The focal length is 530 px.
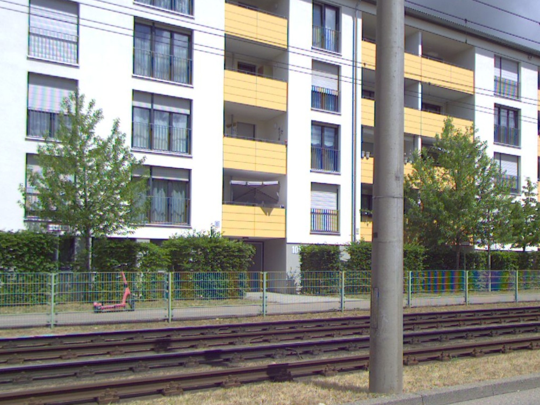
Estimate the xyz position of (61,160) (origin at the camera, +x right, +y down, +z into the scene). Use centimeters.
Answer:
(-682, -129, 1788)

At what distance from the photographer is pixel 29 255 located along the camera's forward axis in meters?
15.8

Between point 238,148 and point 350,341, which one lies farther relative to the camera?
point 238,148

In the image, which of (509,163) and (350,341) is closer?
(350,341)

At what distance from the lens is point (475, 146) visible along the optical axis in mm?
24042

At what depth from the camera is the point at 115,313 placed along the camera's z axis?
12030 mm

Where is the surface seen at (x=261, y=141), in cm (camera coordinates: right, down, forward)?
(-33, -253, 2341)

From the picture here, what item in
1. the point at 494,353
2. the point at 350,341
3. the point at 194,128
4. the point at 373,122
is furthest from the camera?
the point at 194,128

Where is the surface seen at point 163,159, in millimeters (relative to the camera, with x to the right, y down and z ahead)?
(-4155, -1601, 21119)

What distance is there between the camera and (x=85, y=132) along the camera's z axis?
16.8m

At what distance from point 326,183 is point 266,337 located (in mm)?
15348

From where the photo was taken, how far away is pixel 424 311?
14288mm

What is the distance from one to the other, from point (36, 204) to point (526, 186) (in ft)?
75.9

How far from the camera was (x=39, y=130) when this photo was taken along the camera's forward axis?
1937 centimetres

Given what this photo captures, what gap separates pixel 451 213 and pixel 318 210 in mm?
6047

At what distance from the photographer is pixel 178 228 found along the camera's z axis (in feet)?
69.5

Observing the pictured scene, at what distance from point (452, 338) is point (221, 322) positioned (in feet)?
16.0

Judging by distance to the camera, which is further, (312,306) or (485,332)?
(312,306)

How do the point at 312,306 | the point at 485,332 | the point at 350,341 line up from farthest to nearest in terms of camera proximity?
1. the point at 312,306
2. the point at 485,332
3. the point at 350,341

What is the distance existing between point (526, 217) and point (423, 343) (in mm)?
22531

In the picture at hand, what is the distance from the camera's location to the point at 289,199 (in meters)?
23.7

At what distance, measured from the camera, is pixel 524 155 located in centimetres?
3166

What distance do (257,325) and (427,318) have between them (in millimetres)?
4090
